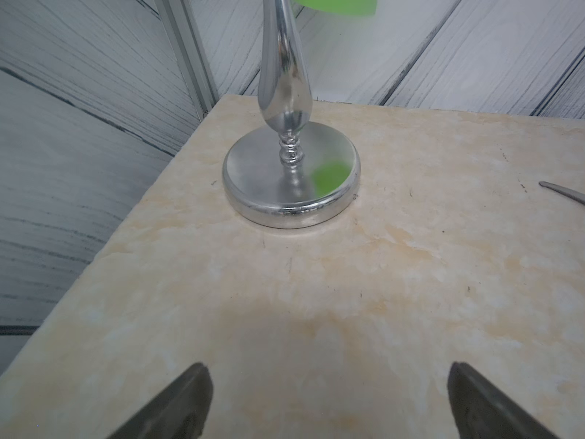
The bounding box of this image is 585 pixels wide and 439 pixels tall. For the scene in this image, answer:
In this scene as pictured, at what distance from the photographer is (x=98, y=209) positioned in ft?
0.913

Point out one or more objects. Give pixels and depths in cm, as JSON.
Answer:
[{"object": "polished chrome stand", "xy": [290, 198], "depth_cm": 21.6}]

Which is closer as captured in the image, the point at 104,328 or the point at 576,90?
the point at 104,328

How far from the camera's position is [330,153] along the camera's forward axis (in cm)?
25.9

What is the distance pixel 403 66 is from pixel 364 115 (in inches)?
2.83

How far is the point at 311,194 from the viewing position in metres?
0.220

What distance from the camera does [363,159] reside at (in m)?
0.279

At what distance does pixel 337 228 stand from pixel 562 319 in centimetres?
17.8

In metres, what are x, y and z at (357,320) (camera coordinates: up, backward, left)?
(-0.067, -0.166, -0.047)

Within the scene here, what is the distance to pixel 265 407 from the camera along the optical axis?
140 millimetres

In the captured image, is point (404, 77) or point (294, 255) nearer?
point (294, 255)

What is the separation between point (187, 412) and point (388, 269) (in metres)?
0.157

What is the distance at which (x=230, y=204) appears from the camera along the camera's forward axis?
24.4 centimetres

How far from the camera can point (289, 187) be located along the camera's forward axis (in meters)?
0.225

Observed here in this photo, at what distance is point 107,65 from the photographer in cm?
29.2

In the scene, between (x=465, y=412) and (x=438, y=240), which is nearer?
(x=465, y=412)

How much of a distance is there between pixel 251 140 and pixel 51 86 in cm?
16.8

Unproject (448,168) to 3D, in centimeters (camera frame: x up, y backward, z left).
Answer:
(5.4, -26.0, -17.7)
